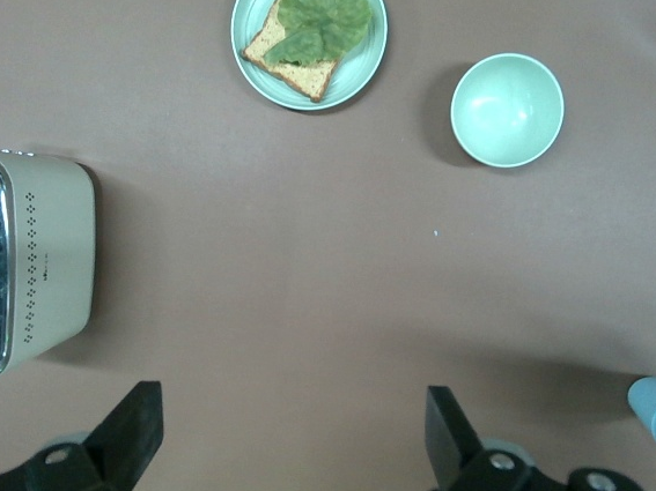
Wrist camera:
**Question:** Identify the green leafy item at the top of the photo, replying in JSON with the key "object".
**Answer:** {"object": "lettuce leaf"}

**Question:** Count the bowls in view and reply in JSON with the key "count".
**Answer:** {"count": 1}

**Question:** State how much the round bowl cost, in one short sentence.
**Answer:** I can't tell the bowl's price from a photo.

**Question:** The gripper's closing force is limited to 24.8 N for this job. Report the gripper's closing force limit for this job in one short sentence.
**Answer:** The closing force limit is 24.8 N.

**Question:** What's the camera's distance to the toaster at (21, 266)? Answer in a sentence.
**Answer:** By my estimate, the toaster at (21, 266) is 0.461 m from the camera.

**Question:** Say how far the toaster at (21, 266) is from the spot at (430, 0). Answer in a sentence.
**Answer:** The actual distance between the toaster at (21, 266) and the spot at (430, 0) is close to 0.575 m.

